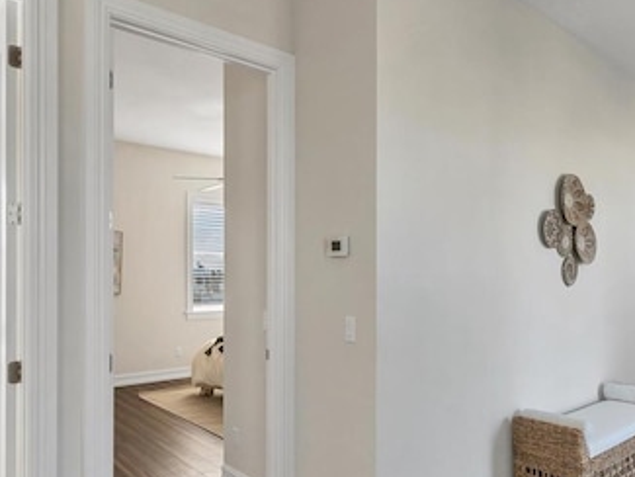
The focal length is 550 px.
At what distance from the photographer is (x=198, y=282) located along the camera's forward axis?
7656 millimetres

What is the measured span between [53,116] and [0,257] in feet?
2.00

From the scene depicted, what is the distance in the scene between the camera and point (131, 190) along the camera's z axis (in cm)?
715

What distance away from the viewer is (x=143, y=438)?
4616mm

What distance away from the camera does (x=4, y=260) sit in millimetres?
2311

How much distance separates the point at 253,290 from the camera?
3346 millimetres

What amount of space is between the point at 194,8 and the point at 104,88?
1.91 ft

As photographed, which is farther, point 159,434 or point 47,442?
point 159,434

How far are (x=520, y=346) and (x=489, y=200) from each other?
2.95 feet

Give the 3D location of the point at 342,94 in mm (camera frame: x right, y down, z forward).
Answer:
(137, -675, 2643)

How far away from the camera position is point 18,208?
7.50 ft

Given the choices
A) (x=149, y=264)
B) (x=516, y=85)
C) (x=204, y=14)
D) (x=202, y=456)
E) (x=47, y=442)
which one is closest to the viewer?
(x=47, y=442)

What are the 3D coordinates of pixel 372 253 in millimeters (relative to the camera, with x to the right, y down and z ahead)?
(256, 69, 2440)

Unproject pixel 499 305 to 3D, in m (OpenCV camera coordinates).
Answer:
(1.03, 0.38, 2.97)

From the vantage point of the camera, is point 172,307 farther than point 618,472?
Yes

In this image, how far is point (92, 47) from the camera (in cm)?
239

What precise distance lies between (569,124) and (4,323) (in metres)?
3.35

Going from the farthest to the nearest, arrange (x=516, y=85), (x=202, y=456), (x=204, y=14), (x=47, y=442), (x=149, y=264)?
(x=149, y=264) > (x=202, y=456) > (x=516, y=85) > (x=204, y=14) > (x=47, y=442)

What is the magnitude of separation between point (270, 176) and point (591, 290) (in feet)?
7.89

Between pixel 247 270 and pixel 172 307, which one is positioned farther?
pixel 172 307

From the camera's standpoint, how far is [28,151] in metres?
2.23

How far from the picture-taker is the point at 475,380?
282 centimetres

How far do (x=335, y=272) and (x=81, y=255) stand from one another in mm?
1072
